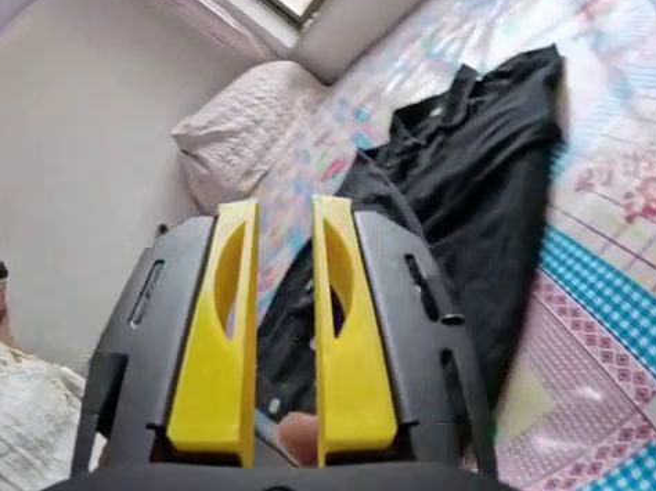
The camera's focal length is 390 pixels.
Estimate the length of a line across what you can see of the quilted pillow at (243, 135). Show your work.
Real size ≈ 117.3 cm
Edge pixels: (185, 180), (317, 80)
Size in pixels = √((317 − 185)² + (180 − 80)²) = 166 px
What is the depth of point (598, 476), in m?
0.173
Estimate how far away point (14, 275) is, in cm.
226.0
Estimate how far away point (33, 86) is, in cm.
246.8
